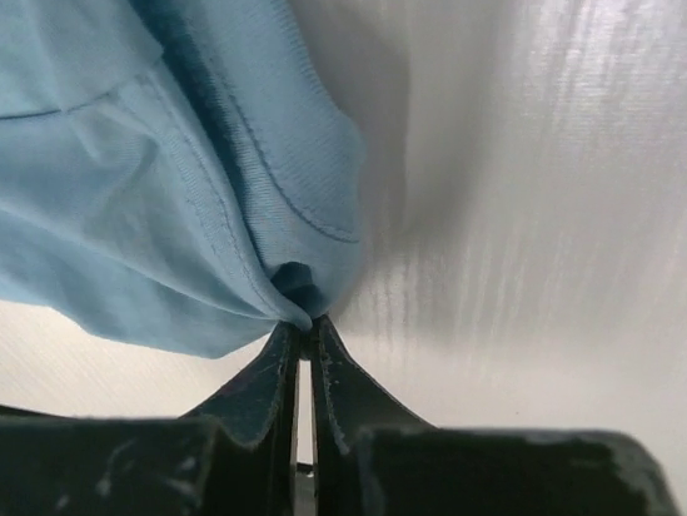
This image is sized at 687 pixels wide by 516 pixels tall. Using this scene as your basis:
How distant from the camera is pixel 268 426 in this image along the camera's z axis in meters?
0.069

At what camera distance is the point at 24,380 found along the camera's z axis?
23.6 cm

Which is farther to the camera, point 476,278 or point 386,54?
point 476,278

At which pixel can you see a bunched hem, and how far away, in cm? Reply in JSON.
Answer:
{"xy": [70, 142], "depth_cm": 11.2}

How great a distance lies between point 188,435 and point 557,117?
0.277 feet

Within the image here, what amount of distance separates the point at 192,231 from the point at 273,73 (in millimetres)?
50

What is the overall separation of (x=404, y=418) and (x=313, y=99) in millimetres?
60

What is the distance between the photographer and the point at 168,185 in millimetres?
117

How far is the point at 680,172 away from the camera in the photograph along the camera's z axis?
93 mm

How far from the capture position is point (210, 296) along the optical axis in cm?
13.8

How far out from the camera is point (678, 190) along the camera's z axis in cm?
9.6

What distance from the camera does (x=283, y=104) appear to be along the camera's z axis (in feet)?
0.317

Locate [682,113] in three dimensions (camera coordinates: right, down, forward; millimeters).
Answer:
(58, -25, 86)

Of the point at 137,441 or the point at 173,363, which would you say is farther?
the point at 173,363

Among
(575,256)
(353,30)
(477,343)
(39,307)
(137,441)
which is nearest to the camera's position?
(137,441)

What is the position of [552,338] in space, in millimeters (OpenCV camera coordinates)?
(56, 22, 134)

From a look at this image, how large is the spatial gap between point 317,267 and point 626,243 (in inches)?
2.73

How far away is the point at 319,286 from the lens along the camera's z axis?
0.129 meters
